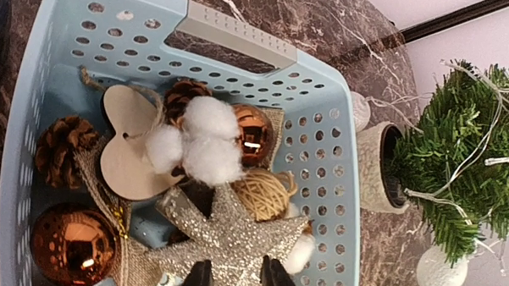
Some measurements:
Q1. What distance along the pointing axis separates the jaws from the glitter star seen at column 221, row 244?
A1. Approx. 2 inches

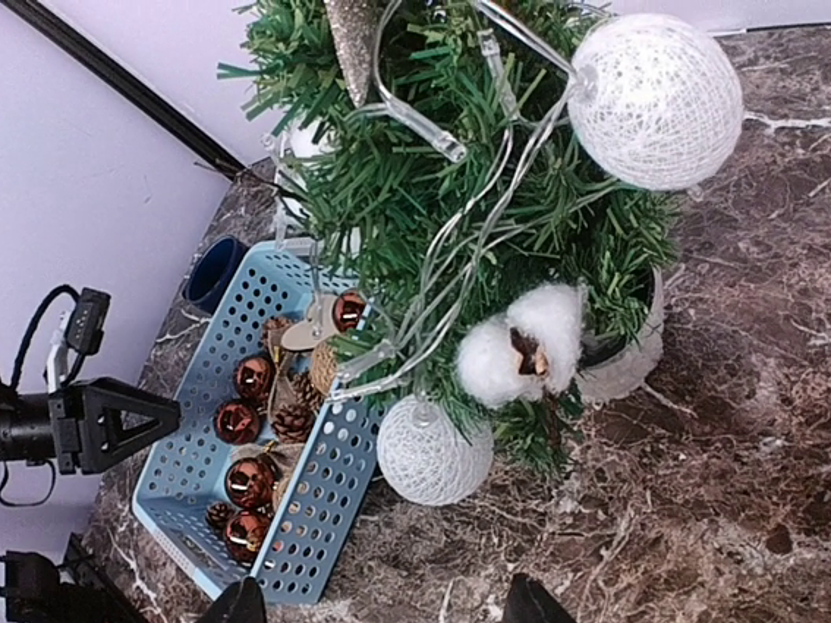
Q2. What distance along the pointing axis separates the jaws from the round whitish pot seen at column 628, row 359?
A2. Approx. 7 inches

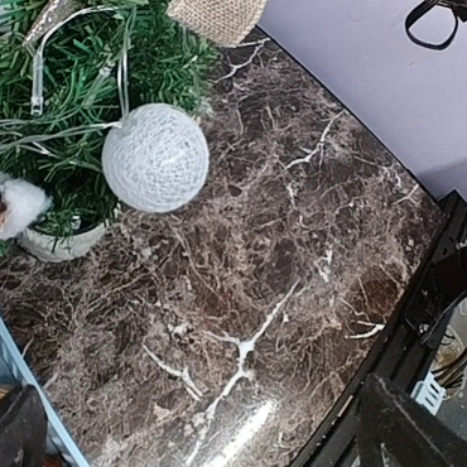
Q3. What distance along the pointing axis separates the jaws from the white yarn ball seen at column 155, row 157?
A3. Approx. 4 inches

